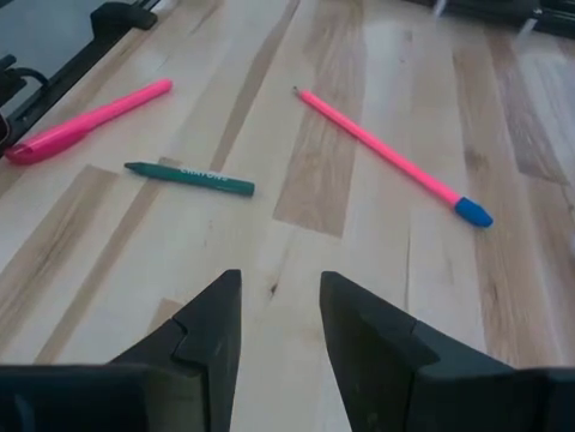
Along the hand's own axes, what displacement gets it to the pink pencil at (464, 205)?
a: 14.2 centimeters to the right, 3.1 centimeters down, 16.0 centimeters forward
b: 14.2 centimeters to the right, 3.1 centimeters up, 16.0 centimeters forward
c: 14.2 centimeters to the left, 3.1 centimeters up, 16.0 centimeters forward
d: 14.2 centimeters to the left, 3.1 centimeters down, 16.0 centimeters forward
a
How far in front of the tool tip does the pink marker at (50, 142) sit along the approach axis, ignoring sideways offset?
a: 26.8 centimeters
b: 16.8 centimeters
b
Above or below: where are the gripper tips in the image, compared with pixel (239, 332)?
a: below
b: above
b
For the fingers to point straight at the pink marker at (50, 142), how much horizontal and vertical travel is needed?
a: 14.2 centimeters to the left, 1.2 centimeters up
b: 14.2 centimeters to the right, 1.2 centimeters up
a
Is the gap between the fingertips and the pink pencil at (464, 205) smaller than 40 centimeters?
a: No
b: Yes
b
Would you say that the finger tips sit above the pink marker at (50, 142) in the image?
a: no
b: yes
a
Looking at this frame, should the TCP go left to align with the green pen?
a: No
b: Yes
b
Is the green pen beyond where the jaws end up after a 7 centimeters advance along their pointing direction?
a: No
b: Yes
b
